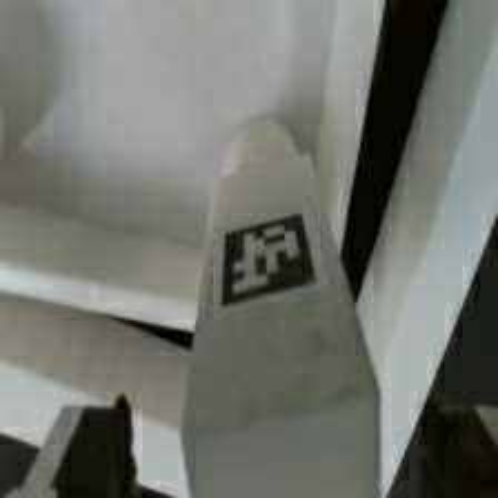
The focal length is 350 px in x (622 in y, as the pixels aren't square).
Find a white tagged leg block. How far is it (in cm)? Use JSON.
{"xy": [283, 401], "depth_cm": 5.2}
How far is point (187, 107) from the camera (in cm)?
13.3
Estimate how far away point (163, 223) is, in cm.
14.4
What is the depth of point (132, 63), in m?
0.128
